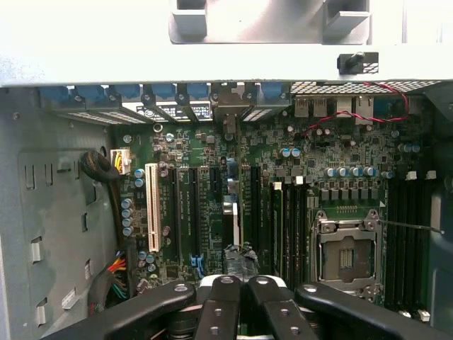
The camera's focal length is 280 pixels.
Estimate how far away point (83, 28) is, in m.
0.277
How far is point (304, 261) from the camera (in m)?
0.288
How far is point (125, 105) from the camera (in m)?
0.171
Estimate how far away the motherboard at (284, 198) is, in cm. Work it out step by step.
Real span ≈ 31.4 cm
Edge pixels: (121, 188), (425, 208)
Span in pixels = √((425 − 121)² + (208 − 188)²) = 305 px
Distance from the camera = focal length × real span ÷ span in pixels = 280 × 31.4 ÷ 305 = 28.8 cm
